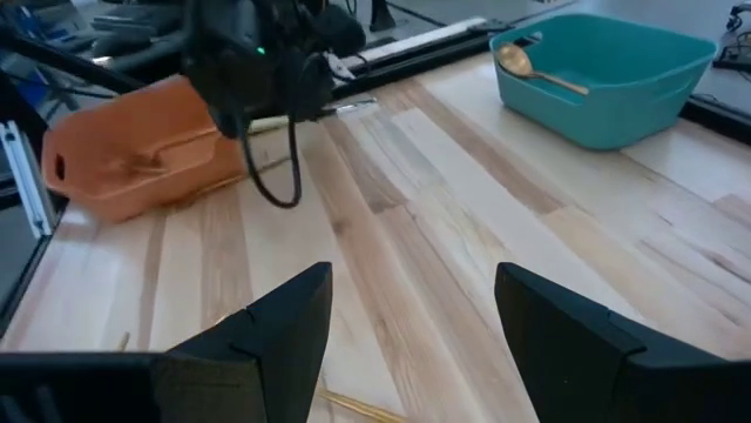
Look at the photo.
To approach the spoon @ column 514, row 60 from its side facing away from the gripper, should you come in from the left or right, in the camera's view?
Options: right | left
right
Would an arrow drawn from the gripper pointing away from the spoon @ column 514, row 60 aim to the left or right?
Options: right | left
left
